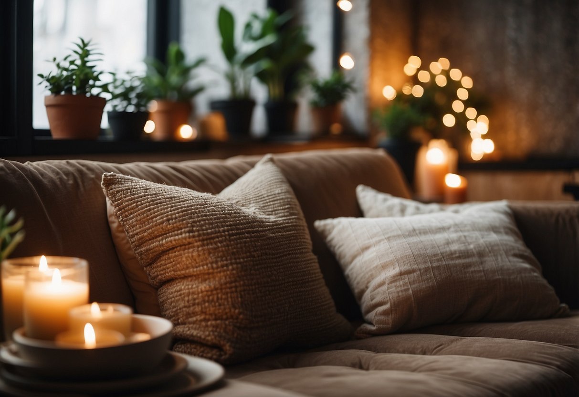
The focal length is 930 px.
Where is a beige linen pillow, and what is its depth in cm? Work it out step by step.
Position in the image: (439, 268)
Endpoints: (337, 258), (545, 280)
Apparent size = √((545 - 337)² + (280 - 258)²) = 209 px
True size ≈ 38.0 cm
Depth = focal length × true size / apparent size = 930 × 38.0 / 209 = 169.1 cm
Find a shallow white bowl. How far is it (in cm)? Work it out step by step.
Position in the image: (98, 356)
Endpoints: (23, 359), (169, 345)
Apparent size = √((169 - 23)² + (359 - 345)²) = 147 px
True size ≈ 18.7 cm
Depth = focal length × true size / apparent size = 930 × 18.7 / 147 = 118.3 cm
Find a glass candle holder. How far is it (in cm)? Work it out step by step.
Position in the image: (54, 296)
Endpoints: (30, 337), (76, 257)
Apparent size = √((76 - 30)² + (337 - 257)²) = 92 px
True size ≈ 12.0 cm
Depth = focal length × true size / apparent size = 930 × 12.0 / 92 = 121.3 cm
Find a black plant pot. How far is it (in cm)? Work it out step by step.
Position in the image: (403, 155)
Endpoints: (392, 138), (413, 184)
Apparent size = √((413 - 392)² + (184 - 138)²) = 51 px
True size ≈ 15.5 cm
Depth = focal length × true size / apparent size = 930 × 15.5 / 51 = 282.6 cm
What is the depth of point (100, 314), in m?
1.204
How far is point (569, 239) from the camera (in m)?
1.911
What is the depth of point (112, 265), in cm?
153.0
